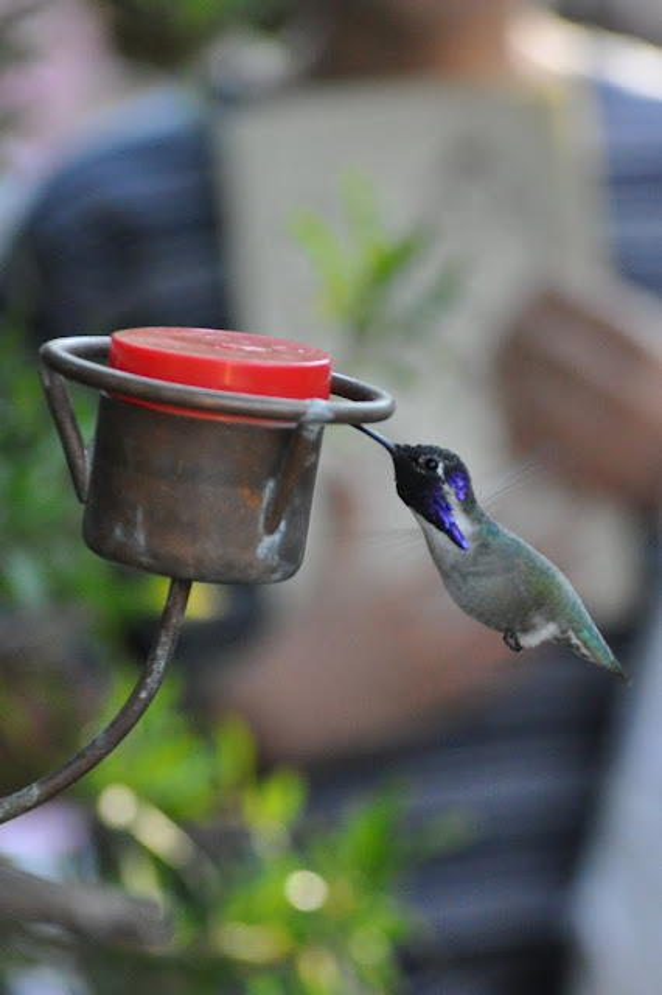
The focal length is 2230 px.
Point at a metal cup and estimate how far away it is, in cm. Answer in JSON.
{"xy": [196, 468], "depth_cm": 49.7}
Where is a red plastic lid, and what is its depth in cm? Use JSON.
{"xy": [224, 361], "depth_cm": 47.9}
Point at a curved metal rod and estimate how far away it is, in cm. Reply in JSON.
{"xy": [207, 398], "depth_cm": 46.6}
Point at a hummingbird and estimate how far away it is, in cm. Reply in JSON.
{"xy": [491, 558], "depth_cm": 58.3}
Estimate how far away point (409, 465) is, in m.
0.54
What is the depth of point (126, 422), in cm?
49.9
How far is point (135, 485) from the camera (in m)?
0.50
